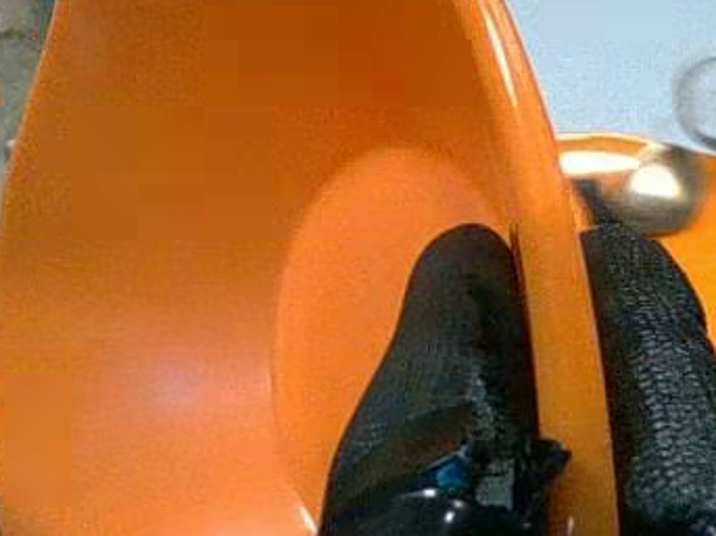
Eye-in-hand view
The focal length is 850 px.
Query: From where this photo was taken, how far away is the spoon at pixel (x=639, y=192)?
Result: 0.397 m
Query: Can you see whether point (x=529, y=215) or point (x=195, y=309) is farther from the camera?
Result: Point (x=195, y=309)
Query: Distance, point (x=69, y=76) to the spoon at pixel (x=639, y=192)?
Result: 0.291 m
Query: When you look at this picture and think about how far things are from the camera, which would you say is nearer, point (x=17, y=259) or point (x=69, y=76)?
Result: Point (x=69, y=76)
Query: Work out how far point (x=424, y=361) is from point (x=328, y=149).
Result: 0.101 m
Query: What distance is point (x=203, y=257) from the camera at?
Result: 0.199 m
